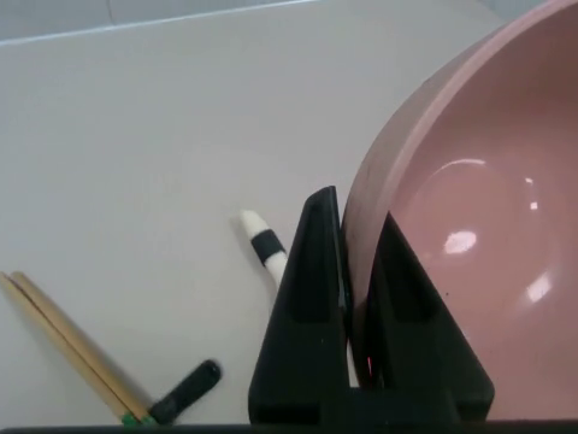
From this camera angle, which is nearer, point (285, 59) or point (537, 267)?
point (537, 267)

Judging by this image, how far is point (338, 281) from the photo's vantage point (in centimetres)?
8.3

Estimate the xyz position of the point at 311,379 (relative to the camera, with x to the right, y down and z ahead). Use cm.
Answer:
(0.4, 2.6, 6.3)

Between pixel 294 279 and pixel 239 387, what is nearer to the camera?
pixel 294 279

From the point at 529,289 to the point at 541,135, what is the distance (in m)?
0.057

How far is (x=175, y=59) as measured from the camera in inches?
20.36

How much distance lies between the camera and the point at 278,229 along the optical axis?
366 mm

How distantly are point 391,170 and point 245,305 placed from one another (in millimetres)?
258

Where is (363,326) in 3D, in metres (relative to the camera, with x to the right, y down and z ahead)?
(0.015, 0.023, 0.081)

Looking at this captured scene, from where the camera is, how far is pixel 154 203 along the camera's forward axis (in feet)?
1.217

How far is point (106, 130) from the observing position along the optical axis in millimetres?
425

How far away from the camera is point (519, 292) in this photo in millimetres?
142

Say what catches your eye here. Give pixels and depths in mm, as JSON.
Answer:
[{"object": "white utensil handle", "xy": [261, 245], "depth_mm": 339}]

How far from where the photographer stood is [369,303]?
3.16 inches

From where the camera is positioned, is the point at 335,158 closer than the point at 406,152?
No

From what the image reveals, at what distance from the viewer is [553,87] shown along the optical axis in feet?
0.374

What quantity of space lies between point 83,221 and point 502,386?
13.34 inches

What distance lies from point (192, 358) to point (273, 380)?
24.6cm
